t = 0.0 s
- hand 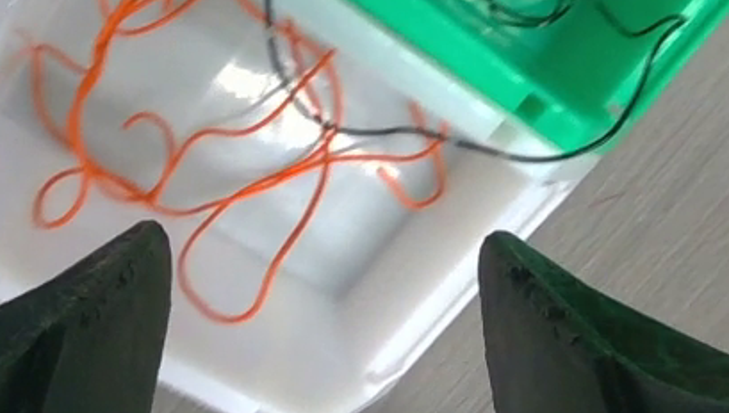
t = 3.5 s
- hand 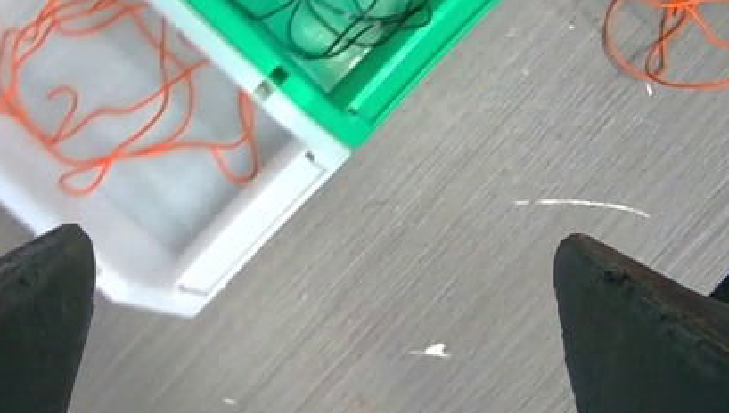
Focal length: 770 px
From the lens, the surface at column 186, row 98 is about 40.1 centimetres away.
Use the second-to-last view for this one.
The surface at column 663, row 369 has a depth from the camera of 8.1 centimetres.
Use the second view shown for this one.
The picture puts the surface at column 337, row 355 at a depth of 44.9 centimetres.
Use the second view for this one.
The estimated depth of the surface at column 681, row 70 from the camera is 43.2 centimetres.
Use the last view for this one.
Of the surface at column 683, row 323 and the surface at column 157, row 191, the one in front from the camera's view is the surface at column 683, row 323.
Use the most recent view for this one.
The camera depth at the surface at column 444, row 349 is 45.5 centimetres.
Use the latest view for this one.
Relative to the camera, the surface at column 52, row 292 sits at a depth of 12.6 centimetres.
